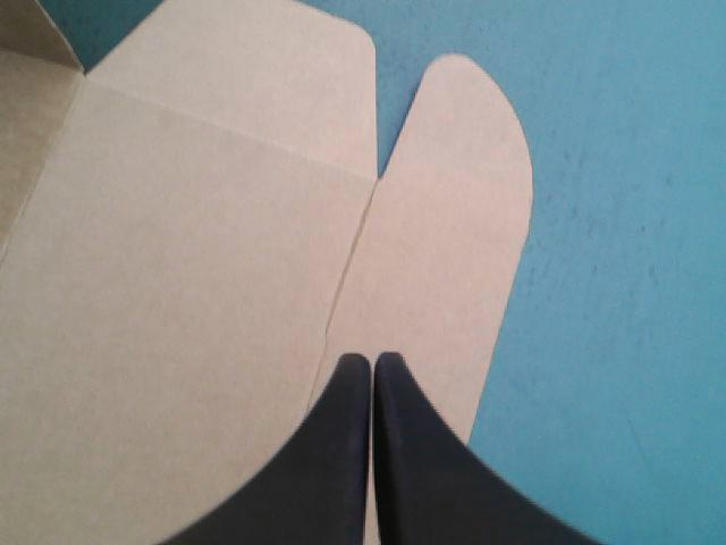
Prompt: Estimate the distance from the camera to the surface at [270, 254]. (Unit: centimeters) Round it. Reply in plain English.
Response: 34cm, roughly.

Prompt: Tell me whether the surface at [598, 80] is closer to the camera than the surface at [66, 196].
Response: No

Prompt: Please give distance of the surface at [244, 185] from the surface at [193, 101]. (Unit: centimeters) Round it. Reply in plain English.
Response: Best guess: 6cm.

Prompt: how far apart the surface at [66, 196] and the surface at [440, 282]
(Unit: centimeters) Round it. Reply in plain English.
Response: Close to 23cm.

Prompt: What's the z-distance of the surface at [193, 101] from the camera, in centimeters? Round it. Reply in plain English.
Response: 34cm from the camera.

